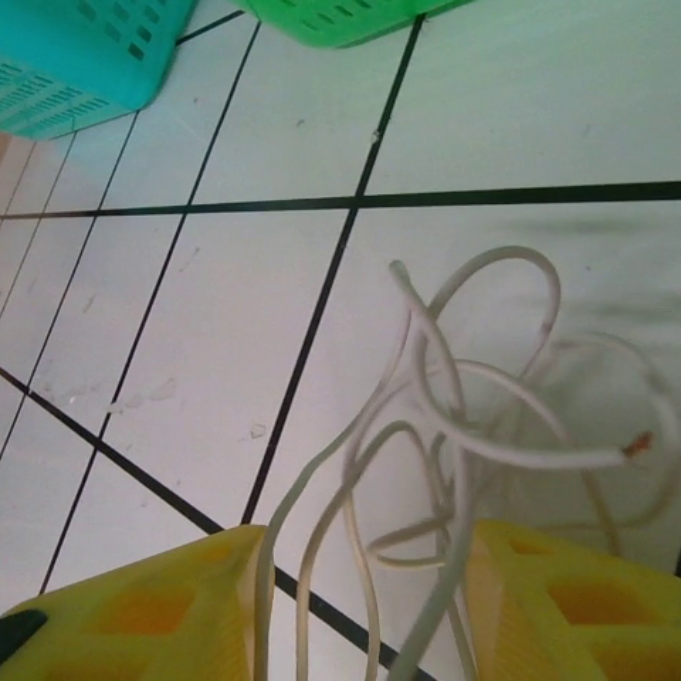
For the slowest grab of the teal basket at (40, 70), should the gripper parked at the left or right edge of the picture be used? right
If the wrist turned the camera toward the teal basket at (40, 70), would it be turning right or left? left
